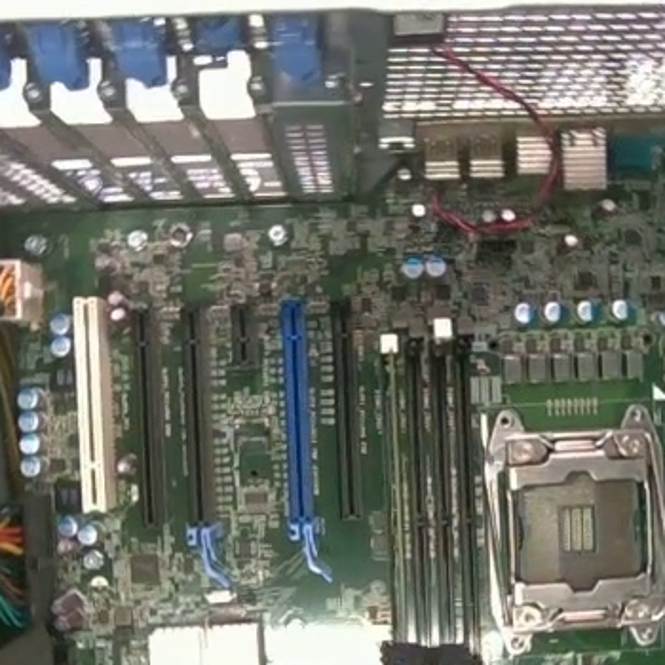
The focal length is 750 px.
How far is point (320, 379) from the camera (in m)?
0.321
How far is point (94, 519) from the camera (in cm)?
31.6
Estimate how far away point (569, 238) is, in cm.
31.2
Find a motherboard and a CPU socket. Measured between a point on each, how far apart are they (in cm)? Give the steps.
Motherboard: pixel (337, 430), depth ≈ 31.3 cm
CPU socket: pixel (580, 544), depth ≈ 32.2 cm
Difference in the image plane ≈ 11.5 cm
Depth difference = 32.2 − 31.3 = 0.9 cm
Total distance = √(difference in the image plane² + depth difference²) = √(11.5² + 0.9²) = 11.5 cm
